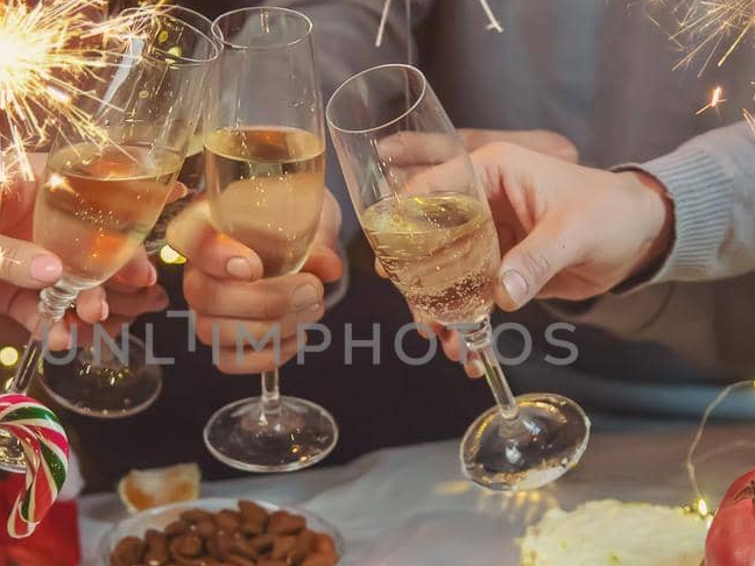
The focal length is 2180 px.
* **less depth (pixel x=657, y=193 vs the champagne flute at x=268, y=211):** The champagne flute at x=268, y=211
* **camera range to pixel x=657, y=554:** 1.1 m
* **dist pixel x=485, y=85 to the champagne flute at x=268, y=211:** 0.3 m
* **distance between pixel x=402, y=35 and pixel x=657, y=554:** 0.3 m
* **distance from camera to pixel x=485, y=85:** 1.3 m
* **lens-to-pixel x=402, y=35 distance:** 1.3 m
